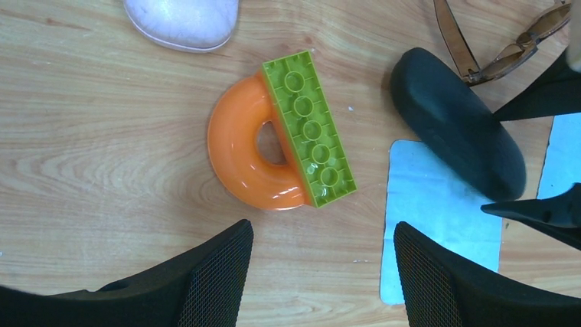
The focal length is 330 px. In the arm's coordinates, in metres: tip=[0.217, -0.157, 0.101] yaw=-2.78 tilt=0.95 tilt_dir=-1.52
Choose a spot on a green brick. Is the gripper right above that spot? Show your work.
Green brick: at (299, 103)
Going straight down, the gripper lands at: (270, 213)
Offset right in the image ≈ 0.009 m
Offset up in the image ≈ 0.072 m
Image right, in the arm's axes = (cos(yaw), sin(yaw)) = (cos(-2.78), sin(-2.78)) = (-0.935, -0.354)
Image up, in the arm's axes = (-sin(yaw), cos(yaw)) = (0.354, -0.935)
Move = offset right * image right + offset up * image up = 0.009 * (-0.935, -0.354) + 0.072 * (0.354, -0.935) = (0.017, -0.071) m
Goal = tip + move = (0.217, -0.157) + (0.017, -0.071) = (0.234, -0.228) m
Distance to move = sqrt(0.017^2 + (-0.071)^2) = 0.073 m
Lined up (within 0.02 m)? 0.073 >= 0.02, so no
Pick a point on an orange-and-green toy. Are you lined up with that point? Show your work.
Orange-and-green toy: at (279, 97)
Going straight down, the gripper lands at: (270, 213)
Offset right in the image ≈ -0.004 m
Offset up in the image ≈ 0.074 m
Image right, in the arm's axes = (cos(yaw), sin(yaw)) = (cos(-2.78), sin(-2.78)) = (-0.935, -0.354)
Image up, in the arm's axes = (-sin(yaw), cos(yaw)) = (0.354, -0.935)
Move = offset right * image right + offset up * image up = -0.004 * (-0.935, -0.354) + 0.074 * (0.354, -0.935) = (0.030, -0.068) m
Goal = tip + move = (0.217, -0.157) + (0.030, -0.068) = (0.247, -0.225) m
Distance to move = sqrt(0.030^2 + (-0.068)^2) = 0.074 m
Lined up (within 0.02 m)? 0.074 >= 0.02, so no
